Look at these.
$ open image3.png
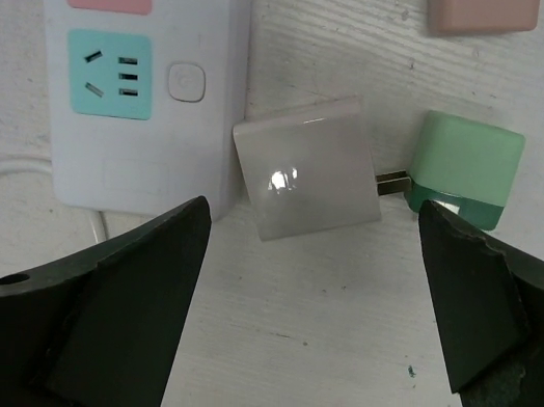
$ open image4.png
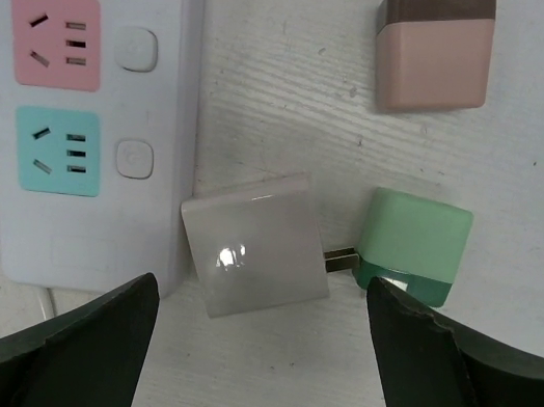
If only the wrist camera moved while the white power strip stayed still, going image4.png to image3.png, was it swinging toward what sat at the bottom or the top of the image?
the bottom

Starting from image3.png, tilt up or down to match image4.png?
up

